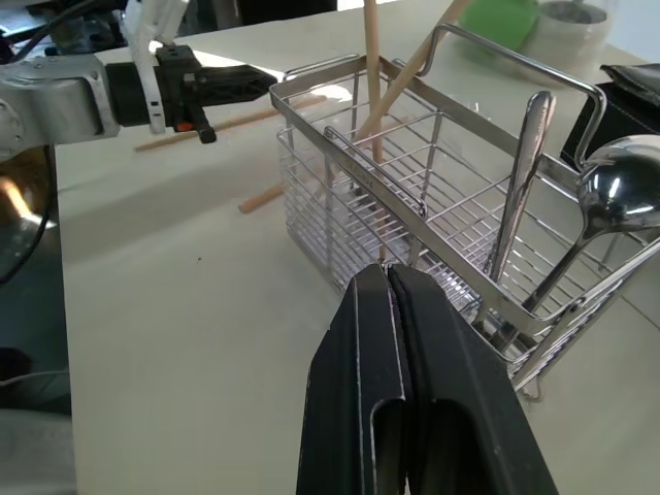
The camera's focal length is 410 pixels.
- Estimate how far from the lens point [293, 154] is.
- 28 cm.
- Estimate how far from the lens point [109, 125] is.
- 33 cm.
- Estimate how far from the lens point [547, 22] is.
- 52 cm.
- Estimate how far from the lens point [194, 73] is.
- 33 cm.
